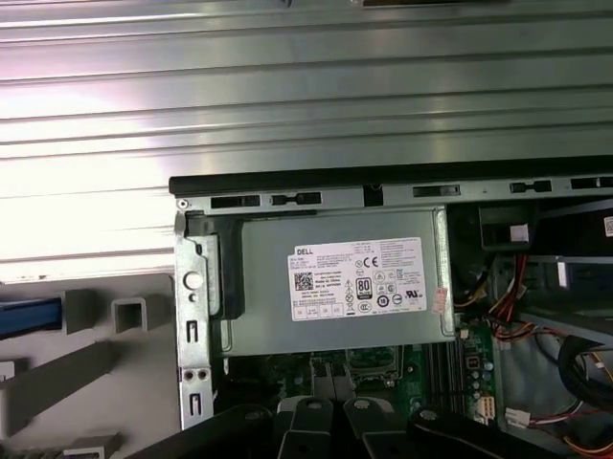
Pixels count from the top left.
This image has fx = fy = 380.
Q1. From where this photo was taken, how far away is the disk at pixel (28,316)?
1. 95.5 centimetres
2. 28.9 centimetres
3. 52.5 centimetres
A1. 2. 28.9 centimetres

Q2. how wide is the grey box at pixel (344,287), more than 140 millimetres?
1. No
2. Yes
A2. 1. No

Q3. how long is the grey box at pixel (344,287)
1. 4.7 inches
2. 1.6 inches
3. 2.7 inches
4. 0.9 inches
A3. 1. 4.7 inches

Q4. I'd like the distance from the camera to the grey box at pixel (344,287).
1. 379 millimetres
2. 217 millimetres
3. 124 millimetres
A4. 2. 217 millimetres

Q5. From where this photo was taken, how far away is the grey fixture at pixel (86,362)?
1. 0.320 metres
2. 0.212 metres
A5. 1. 0.320 metres

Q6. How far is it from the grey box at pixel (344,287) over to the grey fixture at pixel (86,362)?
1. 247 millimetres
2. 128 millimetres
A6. 1. 247 millimetres

